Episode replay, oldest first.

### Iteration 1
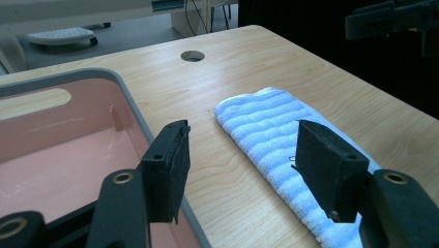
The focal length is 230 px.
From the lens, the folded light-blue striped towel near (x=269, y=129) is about 29 centimeters away.
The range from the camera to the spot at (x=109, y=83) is 25 centimeters.

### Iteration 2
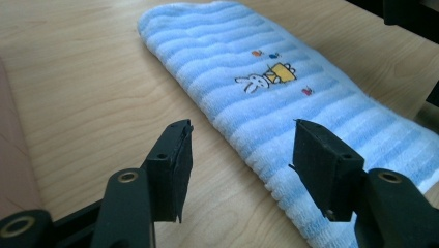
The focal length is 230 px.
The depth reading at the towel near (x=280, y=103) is 17 centimeters.
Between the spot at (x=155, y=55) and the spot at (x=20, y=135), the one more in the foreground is the spot at (x=20, y=135).
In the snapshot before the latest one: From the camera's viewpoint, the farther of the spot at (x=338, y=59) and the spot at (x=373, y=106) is the spot at (x=338, y=59).

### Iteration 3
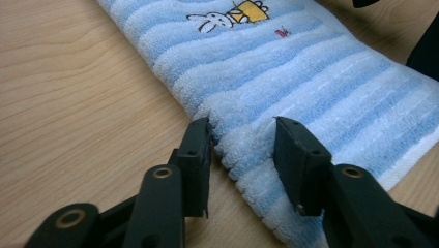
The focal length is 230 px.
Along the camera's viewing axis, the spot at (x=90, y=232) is 5 centimeters out.

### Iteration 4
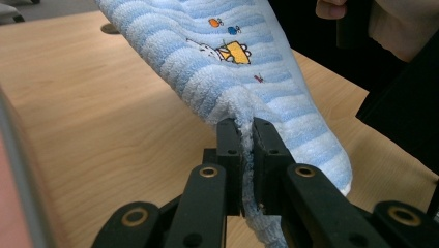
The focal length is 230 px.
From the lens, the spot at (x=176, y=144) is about 25 centimeters away.
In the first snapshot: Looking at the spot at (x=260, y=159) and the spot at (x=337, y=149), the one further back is the spot at (x=260, y=159).
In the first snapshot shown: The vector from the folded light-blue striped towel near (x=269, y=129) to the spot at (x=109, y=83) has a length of 20 centimeters.
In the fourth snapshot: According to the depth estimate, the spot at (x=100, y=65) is 33 centimeters from the camera.
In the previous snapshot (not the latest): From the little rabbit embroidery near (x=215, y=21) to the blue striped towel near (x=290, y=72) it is 6 centimeters.
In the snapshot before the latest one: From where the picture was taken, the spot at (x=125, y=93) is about 13 centimeters away.
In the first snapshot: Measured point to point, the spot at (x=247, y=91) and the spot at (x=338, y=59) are 87 centimeters apart.
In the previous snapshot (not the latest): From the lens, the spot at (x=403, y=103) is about 12 centimeters away.
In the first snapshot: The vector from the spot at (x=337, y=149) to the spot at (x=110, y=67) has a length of 43 centimeters.
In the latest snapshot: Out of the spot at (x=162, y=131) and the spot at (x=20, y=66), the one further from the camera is the spot at (x=20, y=66).
